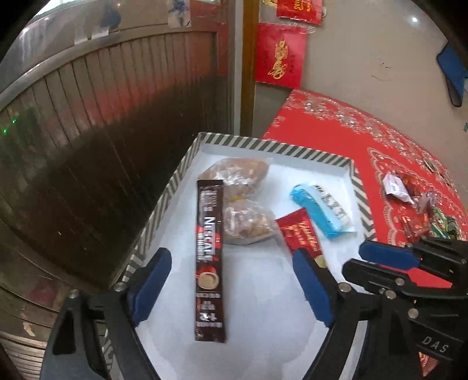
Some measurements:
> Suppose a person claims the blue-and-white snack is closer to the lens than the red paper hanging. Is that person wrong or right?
right
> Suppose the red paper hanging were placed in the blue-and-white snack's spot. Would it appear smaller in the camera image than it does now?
no
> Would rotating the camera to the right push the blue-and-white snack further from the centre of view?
no
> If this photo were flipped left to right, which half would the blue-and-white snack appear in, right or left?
left
